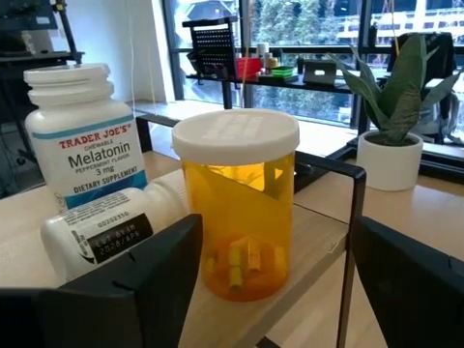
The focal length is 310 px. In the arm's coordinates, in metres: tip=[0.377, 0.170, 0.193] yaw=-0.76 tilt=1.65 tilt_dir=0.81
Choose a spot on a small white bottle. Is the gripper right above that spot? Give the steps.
Small white bottle: pixel (112, 232)
Going straight down, the gripper lands at: (278, 230)
Gap right in the picture ≈ -0.063 m
Gap up in the picture ≈ 0.009 m
Picture right, in the arm's axes = (cos(yaw), sin(yaw)) = (cos(-0.76), sin(-0.76)) = (0.725, -0.689)
Picture up, in the arm's axes = (-sin(yaw), cos(yaw)) = (0.689, 0.725)
Move = gap right · picture right + gap up · picture up = -0.063 · (0.725, -0.689) + 0.009 · (0.689, 0.725) = (-0.039, 0.050) m
Target = tip + move = (0.377, 0.170) + (-0.039, 0.050) = (0.338, 0.220) m
Length of the move = √((-0.039)² + 0.050²) = 0.063 m
Lined up (within 0.02 m)? 0.063 ≥ 0.02, so no
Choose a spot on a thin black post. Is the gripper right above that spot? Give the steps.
Thin black post: pixel (357, 201)
Going straight down, the gripper lands at: (278, 230)
Gap right in the picture ≈ 0.044 m
Gap up in the picture ≈ 0.048 m
Picture right, in the arm's axes = (cos(yaw), sin(yaw)) = (cos(-0.76), sin(-0.76)) = (0.725, -0.689)
Picture up, in the arm's axes = (-sin(yaw), cos(yaw)) = (0.689, 0.725)
Move = gap right · picture right + gap up · picture up = 0.044 · (0.725, -0.689) + 0.048 · (0.689, 0.725) = (0.065, 0.004) m
Target = tip + move = (0.377, 0.170) + (0.065, 0.004) = (0.442, 0.174) m
Length of the move = √(0.065² + 0.004²) = 0.065 m
Lined up (within 0.02 m)? 0.065 ≥ 0.02, so no
